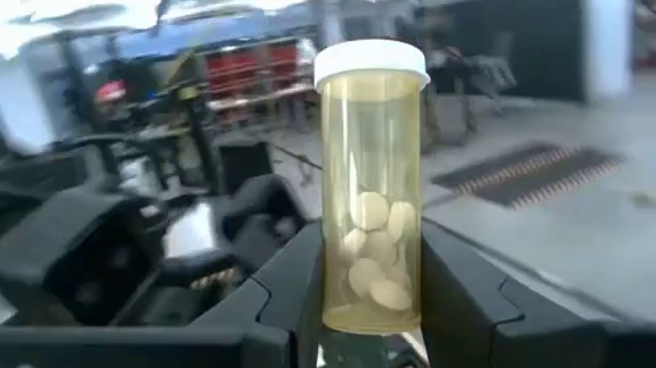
Pixel (x=411, y=80) lies at roughly 0.3 ft from the camera.
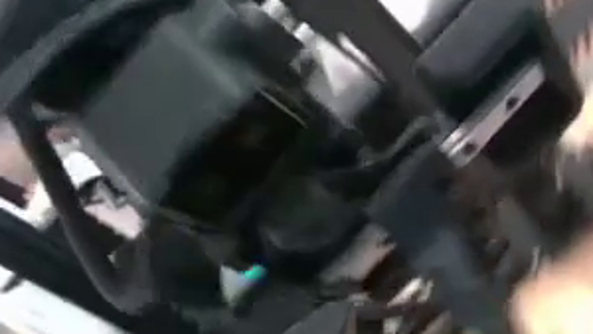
Pixel (x=372, y=200) lies at roughly 0.7 ft from the camera.
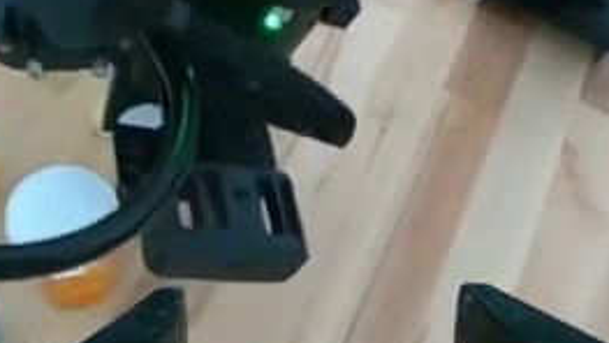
Pixel (x=288, y=337) lies at roughly 1.3 ft from the camera.
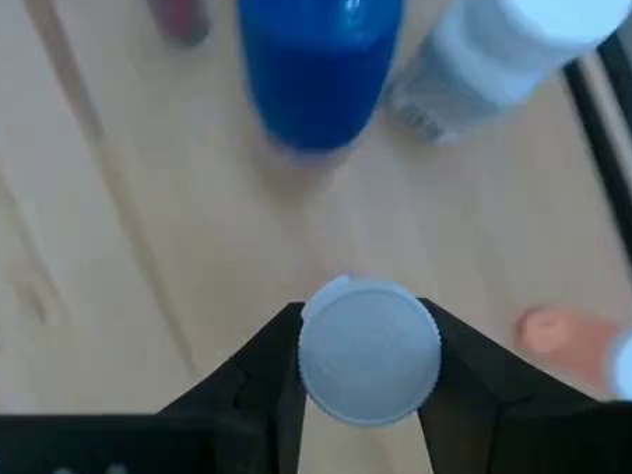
Pixel (x=83, y=291) lies at roughly 0.7 ft from the camera.
